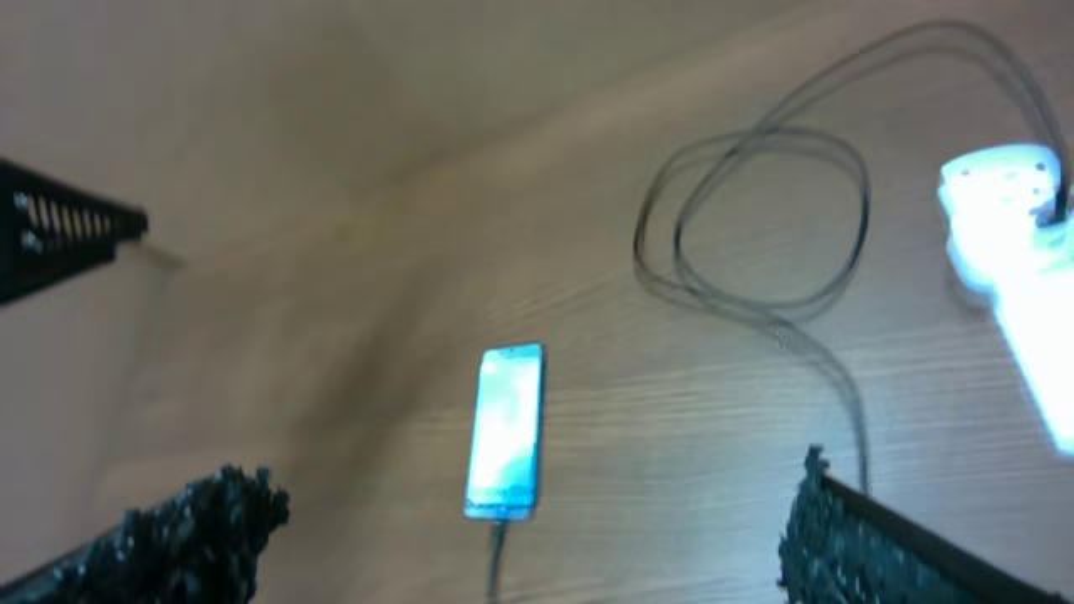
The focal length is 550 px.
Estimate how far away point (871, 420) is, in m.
0.395
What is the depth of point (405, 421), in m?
0.617
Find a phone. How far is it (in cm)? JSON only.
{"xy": [505, 452], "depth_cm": 52.7}
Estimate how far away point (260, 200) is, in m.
0.883
